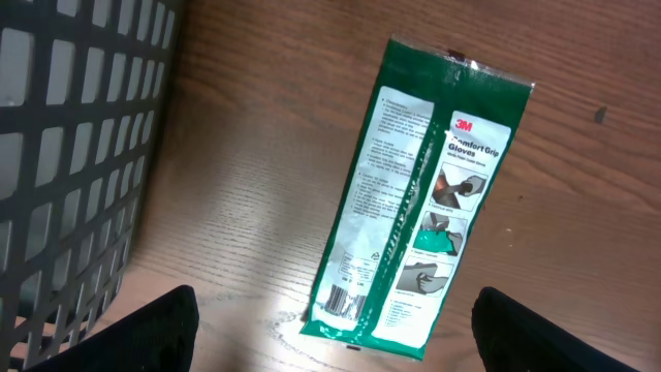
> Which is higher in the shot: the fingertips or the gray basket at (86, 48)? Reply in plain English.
In the shot, the gray basket at (86, 48) appears higher than the fingertips.
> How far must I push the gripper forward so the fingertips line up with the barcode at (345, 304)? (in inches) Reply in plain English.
The approach-axis offset between the TCP and the barcode at (345, 304) is 7 in.
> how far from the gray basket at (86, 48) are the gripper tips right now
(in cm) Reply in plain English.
Straight-line range from the fingertips to the gray basket at (86, 48): 15 cm.
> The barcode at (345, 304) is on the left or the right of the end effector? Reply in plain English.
Measured against the claw, the barcode at (345, 304) lies right.
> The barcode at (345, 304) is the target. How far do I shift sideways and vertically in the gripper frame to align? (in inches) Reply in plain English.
In the end effector's frame, pointing the fingers straight at the barcode at (345, 304) calls for a shift of 1 in to the right and 7 in down.
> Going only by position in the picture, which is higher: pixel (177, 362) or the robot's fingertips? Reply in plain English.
The robot's fingertips are higher in the picture.
